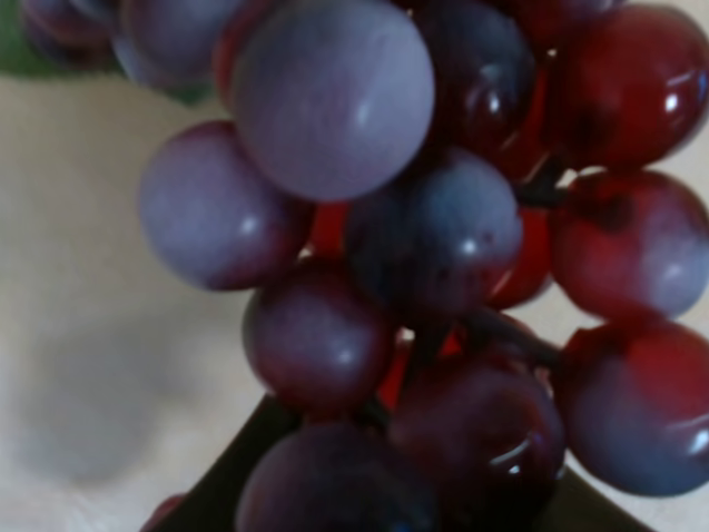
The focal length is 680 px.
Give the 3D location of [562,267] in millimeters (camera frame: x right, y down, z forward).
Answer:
(30, 0, 100)

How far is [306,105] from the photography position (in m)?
0.07

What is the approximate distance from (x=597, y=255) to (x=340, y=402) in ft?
0.13

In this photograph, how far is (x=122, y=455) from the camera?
0.19 metres

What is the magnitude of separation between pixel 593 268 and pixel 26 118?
130 millimetres

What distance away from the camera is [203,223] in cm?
8.2

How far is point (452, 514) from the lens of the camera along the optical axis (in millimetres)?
85

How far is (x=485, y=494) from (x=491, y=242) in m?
0.03

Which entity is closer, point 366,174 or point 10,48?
point 366,174

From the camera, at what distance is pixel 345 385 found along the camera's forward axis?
0.09 meters

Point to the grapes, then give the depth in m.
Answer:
[364,223], 0.085 m

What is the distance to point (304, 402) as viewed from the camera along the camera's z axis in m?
0.09

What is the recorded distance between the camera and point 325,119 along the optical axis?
0.07 meters

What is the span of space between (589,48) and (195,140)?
54 mm

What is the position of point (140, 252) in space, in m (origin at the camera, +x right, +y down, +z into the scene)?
(-0.053, -0.003, 0.170)

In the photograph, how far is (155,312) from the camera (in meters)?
0.18

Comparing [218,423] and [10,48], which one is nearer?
[10,48]
